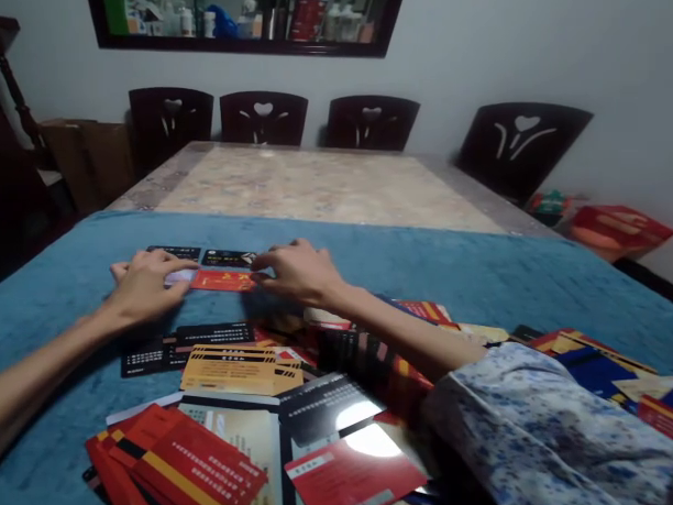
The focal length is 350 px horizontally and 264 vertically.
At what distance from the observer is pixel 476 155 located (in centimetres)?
190.2

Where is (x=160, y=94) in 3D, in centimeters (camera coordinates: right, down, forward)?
(-83.8, -100.6, 153.6)

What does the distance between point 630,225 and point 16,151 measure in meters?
2.738

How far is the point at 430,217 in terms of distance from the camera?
2.690 feet

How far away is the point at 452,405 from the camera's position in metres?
0.254

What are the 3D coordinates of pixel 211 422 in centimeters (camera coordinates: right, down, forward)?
(-10.1, 18.6, 25.8)

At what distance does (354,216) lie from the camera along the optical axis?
76.2cm

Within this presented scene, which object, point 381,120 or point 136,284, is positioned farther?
point 381,120

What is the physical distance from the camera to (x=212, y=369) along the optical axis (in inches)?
12.10

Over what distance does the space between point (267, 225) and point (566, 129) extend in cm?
159.5

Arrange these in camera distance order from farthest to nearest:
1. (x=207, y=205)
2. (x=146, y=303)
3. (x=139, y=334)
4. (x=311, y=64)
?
(x=311, y=64) → (x=207, y=205) → (x=139, y=334) → (x=146, y=303)

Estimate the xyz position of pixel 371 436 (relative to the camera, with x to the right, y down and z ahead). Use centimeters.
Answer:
(2.5, 19.3, 28.1)

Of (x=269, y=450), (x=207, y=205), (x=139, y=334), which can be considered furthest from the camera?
(x=207, y=205)

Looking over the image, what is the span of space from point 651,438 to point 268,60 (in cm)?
193.5

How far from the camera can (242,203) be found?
2.442 ft

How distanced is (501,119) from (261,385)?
1953mm

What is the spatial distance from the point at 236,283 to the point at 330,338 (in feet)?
0.537

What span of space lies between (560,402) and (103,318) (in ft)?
1.099

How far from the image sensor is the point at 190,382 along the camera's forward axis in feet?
0.957

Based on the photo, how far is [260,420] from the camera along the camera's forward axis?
10.58 inches

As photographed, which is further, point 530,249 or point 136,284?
point 530,249

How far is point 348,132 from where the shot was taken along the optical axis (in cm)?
177.3
